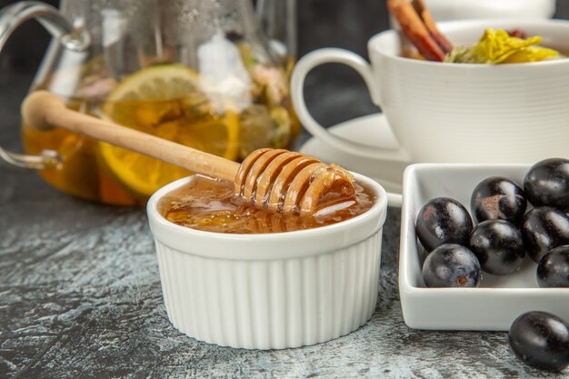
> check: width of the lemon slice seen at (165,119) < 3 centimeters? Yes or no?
No
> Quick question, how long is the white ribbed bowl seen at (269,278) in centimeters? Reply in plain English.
8.1 centimeters.
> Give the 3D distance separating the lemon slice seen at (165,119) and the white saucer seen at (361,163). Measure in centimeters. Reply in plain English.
The distance is about 10.1 centimeters.
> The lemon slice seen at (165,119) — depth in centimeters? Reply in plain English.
I'd estimate 59.0 centimeters.
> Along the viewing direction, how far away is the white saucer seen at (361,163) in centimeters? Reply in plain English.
Approximately 62.7 centimeters.
